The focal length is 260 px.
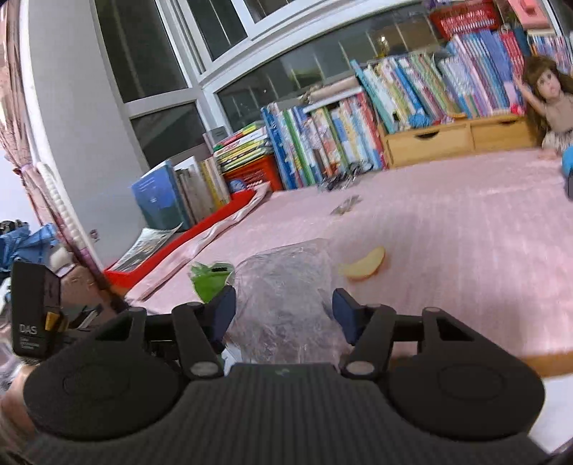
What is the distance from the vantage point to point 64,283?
22.97 inches

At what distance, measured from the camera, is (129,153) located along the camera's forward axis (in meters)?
0.827

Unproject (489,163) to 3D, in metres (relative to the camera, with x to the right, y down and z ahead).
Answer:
(0.457, -0.143, 0.446)

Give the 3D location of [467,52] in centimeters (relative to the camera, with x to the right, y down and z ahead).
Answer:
(47.6, -45.3, 44.8)

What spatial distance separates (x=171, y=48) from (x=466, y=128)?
1.287 metres

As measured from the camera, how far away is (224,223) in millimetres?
715

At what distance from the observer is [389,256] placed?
328 millimetres

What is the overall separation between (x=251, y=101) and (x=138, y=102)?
20.74 inches

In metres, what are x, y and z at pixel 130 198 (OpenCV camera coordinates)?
(-0.532, -0.103, 0.822)

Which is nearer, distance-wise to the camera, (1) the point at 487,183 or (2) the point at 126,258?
(1) the point at 487,183

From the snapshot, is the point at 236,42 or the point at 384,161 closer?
the point at 384,161

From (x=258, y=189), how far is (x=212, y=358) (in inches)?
33.87

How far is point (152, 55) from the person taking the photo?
36.78 inches

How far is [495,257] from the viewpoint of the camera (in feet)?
0.745

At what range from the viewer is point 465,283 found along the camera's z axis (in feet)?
0.729

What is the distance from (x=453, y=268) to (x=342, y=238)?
0.651 feet

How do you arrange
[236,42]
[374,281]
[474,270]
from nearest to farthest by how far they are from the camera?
[474,270]
[374,281]
[236,42]

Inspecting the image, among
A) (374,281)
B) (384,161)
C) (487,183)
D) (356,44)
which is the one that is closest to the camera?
(374,281)

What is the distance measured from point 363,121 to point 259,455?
2.607 ft

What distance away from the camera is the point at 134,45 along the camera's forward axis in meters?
0.859

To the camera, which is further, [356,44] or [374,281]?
[356,44]

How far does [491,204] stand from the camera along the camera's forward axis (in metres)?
0.316

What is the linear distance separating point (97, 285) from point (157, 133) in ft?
2.087
